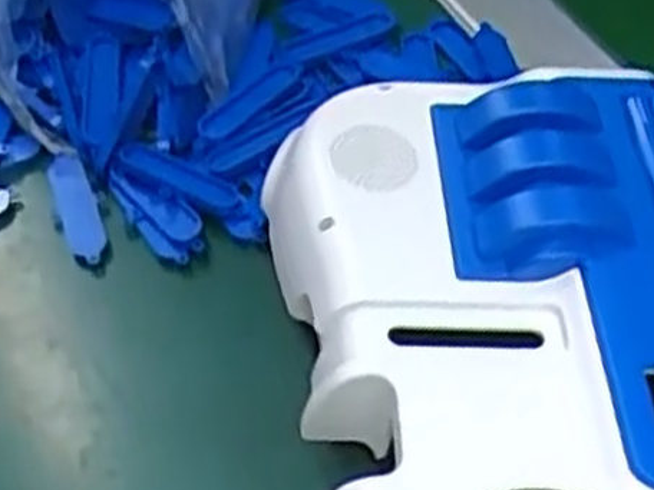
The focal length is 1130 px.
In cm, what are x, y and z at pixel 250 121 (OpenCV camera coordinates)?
(-3.0, -4.9, 44.2)

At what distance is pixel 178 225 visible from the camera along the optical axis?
42.1 centimetres

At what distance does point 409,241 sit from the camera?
348mm

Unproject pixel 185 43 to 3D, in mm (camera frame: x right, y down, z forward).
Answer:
(-56, -80, 443)

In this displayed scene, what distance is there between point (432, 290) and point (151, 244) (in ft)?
0.427

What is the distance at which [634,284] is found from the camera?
1.092ft

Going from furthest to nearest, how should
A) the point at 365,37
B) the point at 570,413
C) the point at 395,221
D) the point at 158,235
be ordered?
the point at 365,37, the point at 158,235, the point at 395,221, the point at 570,413

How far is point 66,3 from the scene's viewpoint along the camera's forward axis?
0.467 metres

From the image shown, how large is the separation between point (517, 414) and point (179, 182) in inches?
6.96

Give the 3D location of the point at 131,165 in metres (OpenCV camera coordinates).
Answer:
(-0.078, -0.032, 0.442)

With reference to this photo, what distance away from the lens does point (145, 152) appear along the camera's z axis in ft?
1.445

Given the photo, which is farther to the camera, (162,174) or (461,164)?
(162,174)

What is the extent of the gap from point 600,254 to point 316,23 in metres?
0.189

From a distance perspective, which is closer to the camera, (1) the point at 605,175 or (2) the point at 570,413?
(2) the point at 570,413

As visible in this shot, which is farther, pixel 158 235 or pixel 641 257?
pixel 158 235

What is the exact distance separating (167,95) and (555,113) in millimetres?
153

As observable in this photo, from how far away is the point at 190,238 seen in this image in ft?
1.362

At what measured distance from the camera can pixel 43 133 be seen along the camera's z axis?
1.468 feet

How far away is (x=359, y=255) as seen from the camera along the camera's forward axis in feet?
1.145

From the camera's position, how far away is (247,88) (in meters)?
0.452

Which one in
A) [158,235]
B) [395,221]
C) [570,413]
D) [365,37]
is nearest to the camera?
[570,413]

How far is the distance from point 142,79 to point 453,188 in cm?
14.6

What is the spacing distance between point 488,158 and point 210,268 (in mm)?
117
